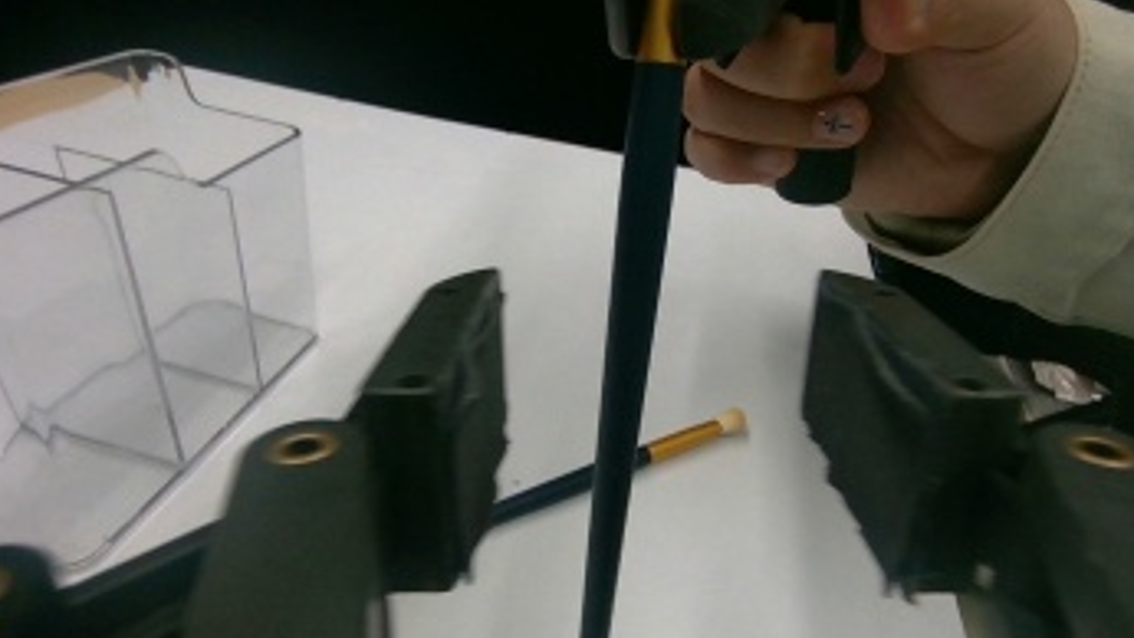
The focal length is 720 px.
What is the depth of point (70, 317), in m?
0.170
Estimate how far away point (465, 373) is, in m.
0.089
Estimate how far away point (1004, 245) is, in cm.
25.0
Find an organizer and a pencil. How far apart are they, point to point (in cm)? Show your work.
Organizer: at (113, 268), depth ≈ 17.8 cm
Pencil: at (688, 439), depth ≈ 26.8 cm
Offset across the image ≈ 16.3 cm
Depth offset = 26.8 − 17.8 = 9.0 cm
Distance = √(offset across the image² + depth offset²) = √(16.3² + 9.0²) = 18.6 cm
